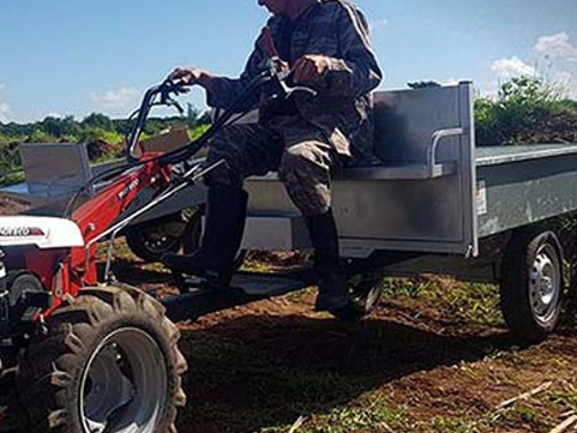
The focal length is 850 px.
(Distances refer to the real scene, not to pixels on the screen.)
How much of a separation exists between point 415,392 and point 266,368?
0.95 metres

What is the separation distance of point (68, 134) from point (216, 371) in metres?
30.7

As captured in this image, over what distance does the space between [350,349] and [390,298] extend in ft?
5.67

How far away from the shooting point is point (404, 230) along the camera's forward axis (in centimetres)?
519

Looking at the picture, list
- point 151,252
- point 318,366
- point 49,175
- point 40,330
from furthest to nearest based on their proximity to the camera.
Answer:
point 151,252, point 49,175, point 318,366, point 40,330

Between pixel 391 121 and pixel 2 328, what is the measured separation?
9.53 ft

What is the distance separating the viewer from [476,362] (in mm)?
5549

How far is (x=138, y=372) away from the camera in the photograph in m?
3.64

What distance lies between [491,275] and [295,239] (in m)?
1.51

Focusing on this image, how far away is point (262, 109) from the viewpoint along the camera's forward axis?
4.97 metres

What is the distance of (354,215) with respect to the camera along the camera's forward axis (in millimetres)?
5355

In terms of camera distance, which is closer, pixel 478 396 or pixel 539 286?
pixel 478 396

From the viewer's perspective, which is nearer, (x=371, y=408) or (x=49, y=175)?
(x=371, y=408)

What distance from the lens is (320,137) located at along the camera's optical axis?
15.4 ft

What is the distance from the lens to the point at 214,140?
480cm

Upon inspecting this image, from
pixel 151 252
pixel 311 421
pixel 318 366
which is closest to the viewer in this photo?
pixel 311 421

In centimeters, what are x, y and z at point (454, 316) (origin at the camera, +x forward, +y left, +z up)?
(688, -131, -79)

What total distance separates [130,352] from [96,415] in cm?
30

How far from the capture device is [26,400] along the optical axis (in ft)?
10.1

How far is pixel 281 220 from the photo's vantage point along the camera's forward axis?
212 inches

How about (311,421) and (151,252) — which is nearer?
(311,421)

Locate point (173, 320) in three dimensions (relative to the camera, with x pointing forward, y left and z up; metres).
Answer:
(4.35, 0.59, -0.54)

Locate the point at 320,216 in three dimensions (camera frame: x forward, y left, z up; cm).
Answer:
(468, -17, 0)
